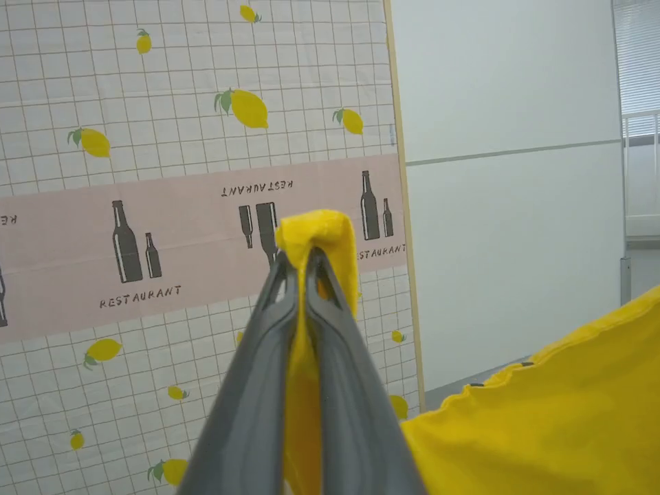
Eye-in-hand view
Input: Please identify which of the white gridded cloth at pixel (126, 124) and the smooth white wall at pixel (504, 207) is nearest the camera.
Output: white gridded cloth
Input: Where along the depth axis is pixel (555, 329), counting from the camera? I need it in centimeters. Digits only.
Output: 145.7
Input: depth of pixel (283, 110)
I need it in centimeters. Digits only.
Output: 77.2
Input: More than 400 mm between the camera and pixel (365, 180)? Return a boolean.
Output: true
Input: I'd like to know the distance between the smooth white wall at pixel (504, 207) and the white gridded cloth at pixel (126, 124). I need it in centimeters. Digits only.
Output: 123.2
